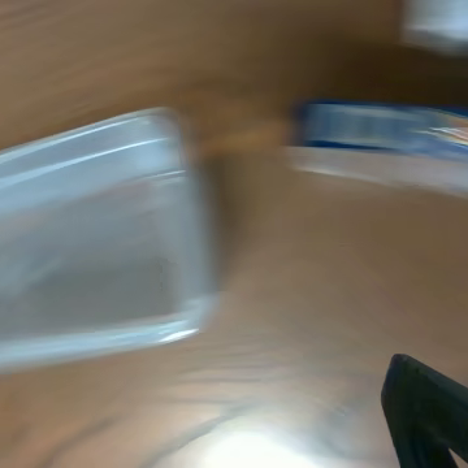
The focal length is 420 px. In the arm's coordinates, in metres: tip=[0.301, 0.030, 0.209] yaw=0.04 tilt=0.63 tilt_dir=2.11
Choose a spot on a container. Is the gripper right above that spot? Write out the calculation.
Container: pixel (24, 259)
Spot straight below the gripper: (277, 316)
Offset right in the picture: about -0.218 m
Offset up in the picture: about 0.044 m
Picture right, in the arm's axes = (cos(yaw), sin(yaw)) = (cos(0.04), sin(0.04)) = (0.999, 0.040)
Picture up, in the arm's axes = (-sin(yaw), cos(yaw)) = (-0.040, 0.999)
Move = offset right * picture right + offset up * picture up = -0.218 * (0.999, 0.040) + 0.044 * (-0.040, 0.999) = (-0.220, 0.035) m
Target = tip + move = (0.301, 0.030) + (-0.220, 0.035) = (0.081, 0.065) m
Distance to move = sqrt((-0.220)^2 + 0.035^2) = 0.223 m
Lined up (within 0.02 m)? 0.223 >= 0.02, so no
